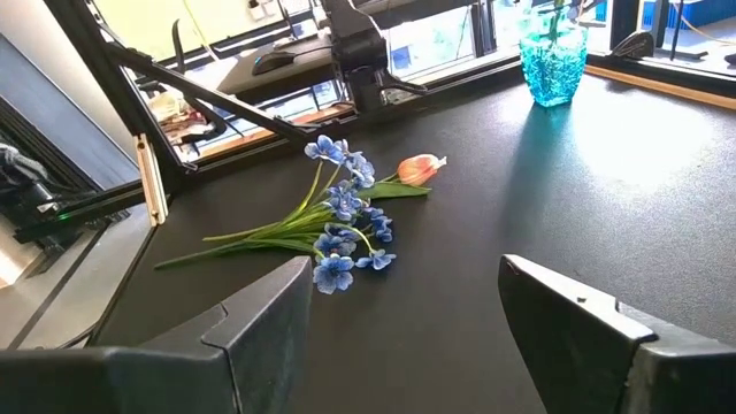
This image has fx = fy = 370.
Question: closer to camera: the spot at pixel (712, 205) or the spot at pixel (32, 143)?
Answer: the spot at pixel (712, 205)

Question: What is the distance between the camera and the spot at pixel (240, 335)?
Answer: ~62 mm

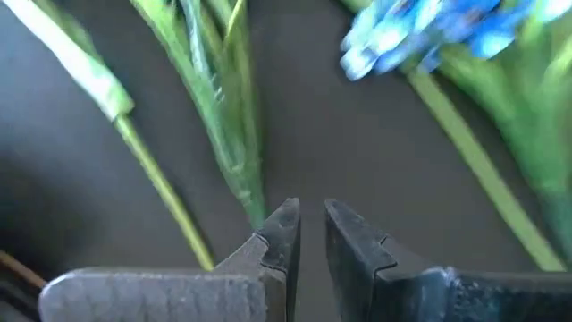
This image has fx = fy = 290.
Question: closer to camera: the spot at pixel (308, 125) or the spot at pixel (190, 18)?
Answer: the spot at pixel (190, 18)

Question: What is the distance between the camera and the spot at pixel (492, 173)?
Answer: ~193 mm

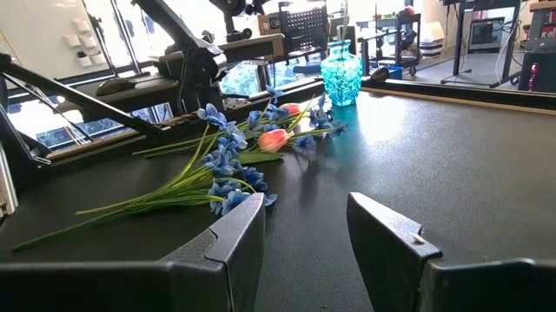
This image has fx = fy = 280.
Question: closer to camera: the spot at pixel (185, 250) or the spot at pixel (361, 129)?
Answer: the spot at pixel (185, 250)

Question: What is the distance between the camera and the spot at pixel (210, 174)?
Answer: ~352 mm

